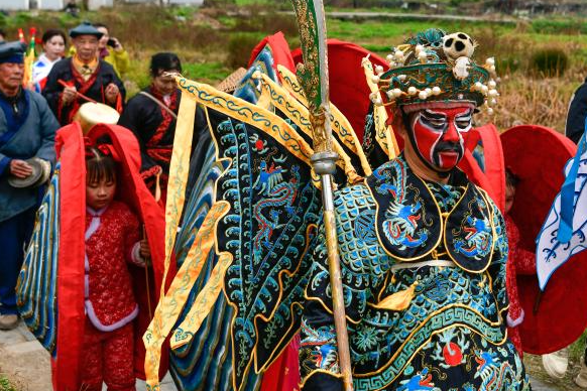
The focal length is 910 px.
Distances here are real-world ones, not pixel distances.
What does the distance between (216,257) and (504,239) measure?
1.12 m

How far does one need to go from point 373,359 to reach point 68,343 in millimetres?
1842

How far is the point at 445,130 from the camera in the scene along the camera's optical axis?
2616mm

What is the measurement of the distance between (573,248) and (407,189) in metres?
1.18

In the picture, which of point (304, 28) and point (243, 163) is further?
point (243, 163)

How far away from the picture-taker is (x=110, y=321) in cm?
431

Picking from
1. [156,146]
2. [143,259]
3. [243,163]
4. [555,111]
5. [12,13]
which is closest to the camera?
[243,163]

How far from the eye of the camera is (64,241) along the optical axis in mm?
4010

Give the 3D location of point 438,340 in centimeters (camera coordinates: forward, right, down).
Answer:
(259, 41, 41)

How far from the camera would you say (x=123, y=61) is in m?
10.3

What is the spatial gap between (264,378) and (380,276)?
1106 millimetres

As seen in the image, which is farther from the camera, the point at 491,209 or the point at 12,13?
the point at 12,13

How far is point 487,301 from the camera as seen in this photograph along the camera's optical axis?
8.86 feet

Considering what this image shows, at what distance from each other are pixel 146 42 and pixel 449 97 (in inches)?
1016

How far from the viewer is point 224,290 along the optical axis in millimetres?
3389

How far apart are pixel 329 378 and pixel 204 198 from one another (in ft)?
3.60

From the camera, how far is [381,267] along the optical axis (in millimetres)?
2600

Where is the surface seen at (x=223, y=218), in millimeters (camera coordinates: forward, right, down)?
(3350, -254, 82)

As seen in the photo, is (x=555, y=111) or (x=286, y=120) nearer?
(x=286, y=120)

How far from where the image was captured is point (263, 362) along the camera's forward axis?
347cm

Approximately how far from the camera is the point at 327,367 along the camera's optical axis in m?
2.54

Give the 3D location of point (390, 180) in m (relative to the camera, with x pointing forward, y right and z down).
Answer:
(2.68, 0.29, -0.04)

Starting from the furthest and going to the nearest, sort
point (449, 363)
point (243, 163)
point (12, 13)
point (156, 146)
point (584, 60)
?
point (12, 13)
point (584, 60)
point (156, 146)
point (243, 163)
point (449, 363)
